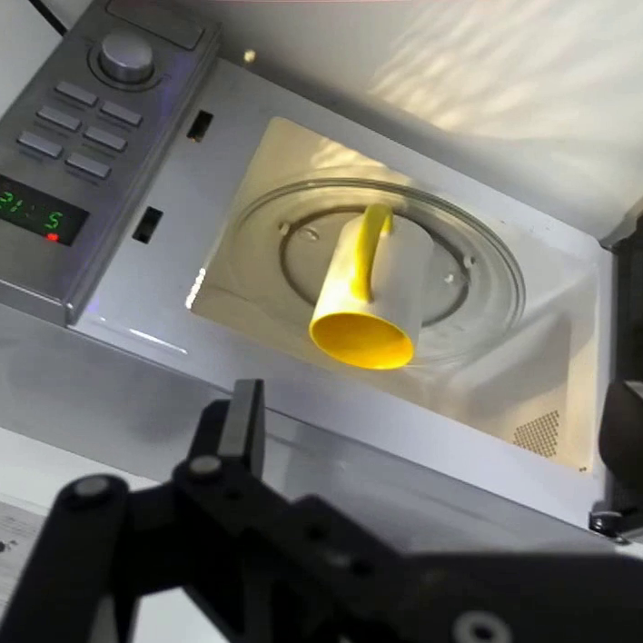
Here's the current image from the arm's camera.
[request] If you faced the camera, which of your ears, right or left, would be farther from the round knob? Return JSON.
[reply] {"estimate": "left"}
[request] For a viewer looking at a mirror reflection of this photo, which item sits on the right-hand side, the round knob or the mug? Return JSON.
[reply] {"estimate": "the round knob"}
